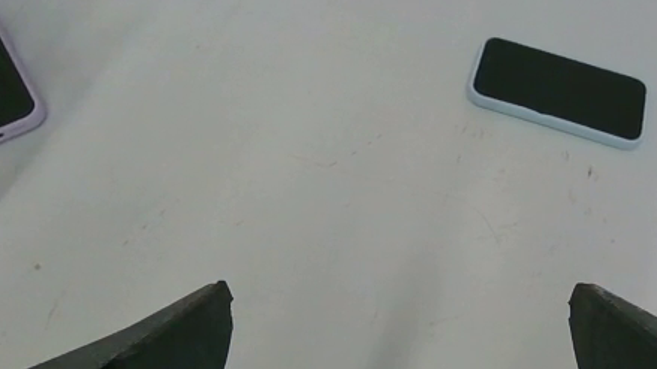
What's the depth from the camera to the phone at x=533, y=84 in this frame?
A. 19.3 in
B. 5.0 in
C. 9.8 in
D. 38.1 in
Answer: A
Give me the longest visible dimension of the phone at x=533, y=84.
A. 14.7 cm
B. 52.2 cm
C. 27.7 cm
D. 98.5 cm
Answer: A
